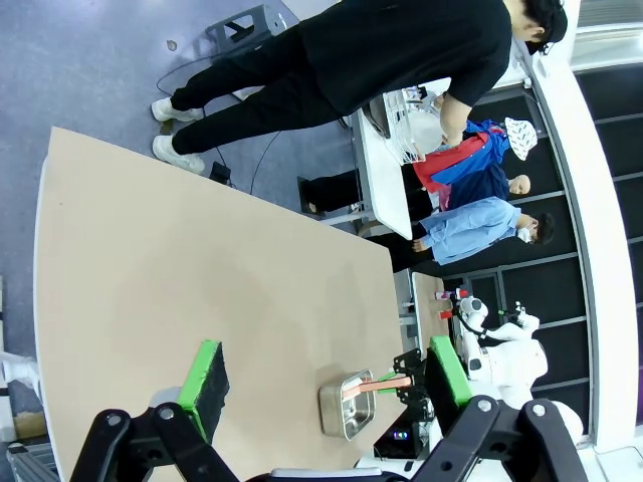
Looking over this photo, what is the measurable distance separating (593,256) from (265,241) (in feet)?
15.186

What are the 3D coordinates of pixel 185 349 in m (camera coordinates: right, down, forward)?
(-0.169, 0.129, 0.422)

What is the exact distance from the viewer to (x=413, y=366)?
68.1cm

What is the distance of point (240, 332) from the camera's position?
20.57 inches

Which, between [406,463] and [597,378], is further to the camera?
[597,378]

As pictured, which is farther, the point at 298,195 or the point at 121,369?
the point at 298,195

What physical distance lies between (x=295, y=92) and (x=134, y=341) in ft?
3.176

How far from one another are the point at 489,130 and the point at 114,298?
2.265 metres

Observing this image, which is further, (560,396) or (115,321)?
(560,396)

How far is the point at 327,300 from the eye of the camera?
0.799m

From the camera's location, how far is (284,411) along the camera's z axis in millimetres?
580

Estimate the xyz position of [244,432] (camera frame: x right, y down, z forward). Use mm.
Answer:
(-111, 271, 480)

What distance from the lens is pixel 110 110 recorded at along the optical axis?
4.090ft

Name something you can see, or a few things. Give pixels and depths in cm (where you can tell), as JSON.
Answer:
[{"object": "table", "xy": [200, 261], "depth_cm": 47.6}, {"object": "pan", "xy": [347, 408]}]

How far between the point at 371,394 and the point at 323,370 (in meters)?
0.173

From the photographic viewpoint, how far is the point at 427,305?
2241mm

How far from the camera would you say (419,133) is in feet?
5.591

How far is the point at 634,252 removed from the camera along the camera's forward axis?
3419 millimetres
